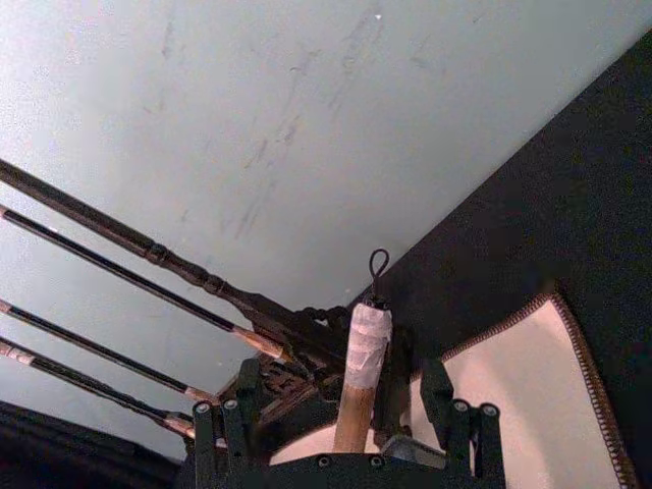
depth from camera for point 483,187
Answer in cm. 35 centimetres
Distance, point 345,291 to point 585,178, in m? 0.29 metres
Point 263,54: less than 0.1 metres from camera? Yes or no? no
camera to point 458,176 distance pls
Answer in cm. 36 centimetres
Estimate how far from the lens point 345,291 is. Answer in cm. 49 centimetres
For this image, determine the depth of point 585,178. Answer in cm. 25 centimetres
